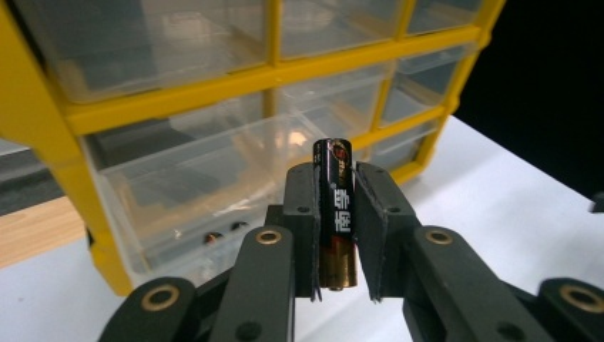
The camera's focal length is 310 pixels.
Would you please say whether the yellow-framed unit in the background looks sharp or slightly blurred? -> The yellow-framed unit looks slightly blurred.
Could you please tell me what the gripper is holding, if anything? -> The gripper is holding a black and gold battery.
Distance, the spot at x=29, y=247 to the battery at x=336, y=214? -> I get 0.409 m.
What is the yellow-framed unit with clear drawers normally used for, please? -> Storing and sorting small items
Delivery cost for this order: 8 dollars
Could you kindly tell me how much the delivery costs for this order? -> The delivery costs 8 dollars.
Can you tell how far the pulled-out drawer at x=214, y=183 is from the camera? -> Around 0.209 m.
